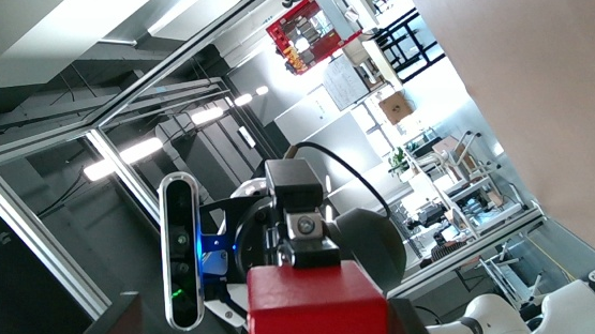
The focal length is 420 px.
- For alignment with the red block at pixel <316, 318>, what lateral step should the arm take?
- 18 mm to the right
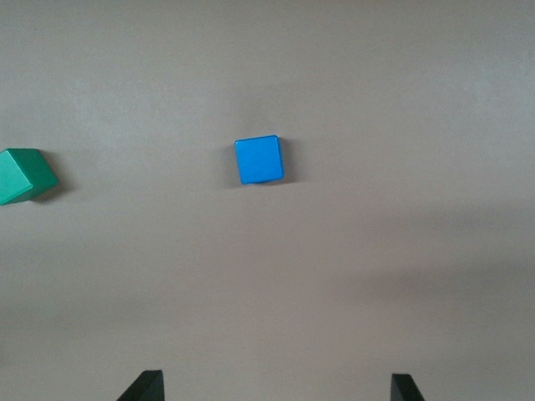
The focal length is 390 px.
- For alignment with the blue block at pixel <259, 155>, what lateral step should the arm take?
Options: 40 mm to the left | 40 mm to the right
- 40 mm to the left
